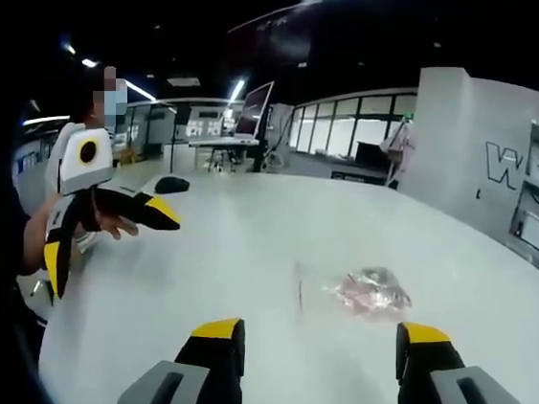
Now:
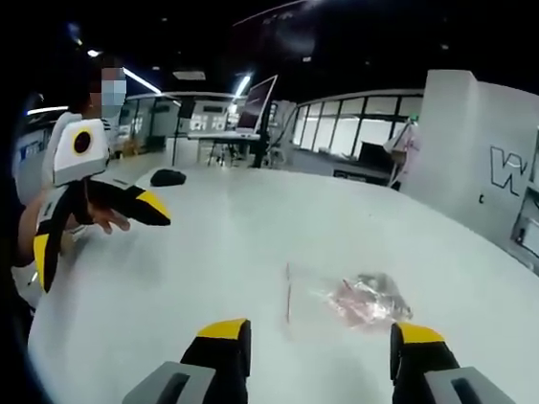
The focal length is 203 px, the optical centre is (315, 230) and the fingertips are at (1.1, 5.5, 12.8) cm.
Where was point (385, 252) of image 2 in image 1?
[385, 250]
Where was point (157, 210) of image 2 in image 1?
[166, 215]
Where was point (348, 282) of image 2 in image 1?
[352, 276]
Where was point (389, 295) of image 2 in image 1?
[390, 286]
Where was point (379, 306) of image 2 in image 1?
[381, 296]
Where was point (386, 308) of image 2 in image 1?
[387, 298]
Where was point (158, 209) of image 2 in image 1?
[167, 214]
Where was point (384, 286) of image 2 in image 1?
[385, 279]
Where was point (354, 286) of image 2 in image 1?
[357, 280]
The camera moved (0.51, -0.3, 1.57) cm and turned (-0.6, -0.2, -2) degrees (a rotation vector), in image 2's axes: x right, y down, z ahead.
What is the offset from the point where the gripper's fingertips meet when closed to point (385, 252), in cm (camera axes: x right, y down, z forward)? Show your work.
Same point in image 1: (385, 250)
Lens distortion: small
Without the rotation = (385, 250) rotated by (0.6, 0.2, 2) degrees = (385, 250)
Disparity in y = 250 - 252 = -2 px, too small to triangulate
Depth by eye ≈ 33.0 cm
Right of the camera ≈ 11.8 cm
Down from the camera ≈ 3.7 cm
Offset = (right, down, depth) - fingertips = (11.8, 3.7, 33.0) - (1.1, 5.5, 12.8) = (10.7, -1.8, 20.2) cm
Would the fingertips close on that exact spot? no
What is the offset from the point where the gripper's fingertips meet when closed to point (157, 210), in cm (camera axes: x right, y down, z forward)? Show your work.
Same point in image 1: (166, 215)
Lens distortion: too large to triangulate
Depth by eye ≈ 17.2 cm
Right of the camera ≈ -17.4 cm
Down from the camera ≈ -2.2 cm
Offset = (right, down, depth) - fingertips = (-17.4, -2.2, 17.2) - (1.1, 5.5, 12.8) = (-18.5, -7.7, 4.4) cm
Would the fingertips close on that exact spot? no
